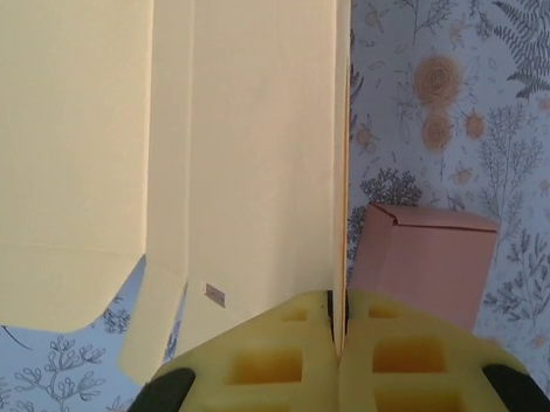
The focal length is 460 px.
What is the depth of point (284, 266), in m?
0.115
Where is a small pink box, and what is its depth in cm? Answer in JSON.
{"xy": [425, 258], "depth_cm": 35.0}
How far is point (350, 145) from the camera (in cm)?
35.7
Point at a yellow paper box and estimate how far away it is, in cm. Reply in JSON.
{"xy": [149, 107], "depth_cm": 20.6}
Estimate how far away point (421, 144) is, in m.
0.380
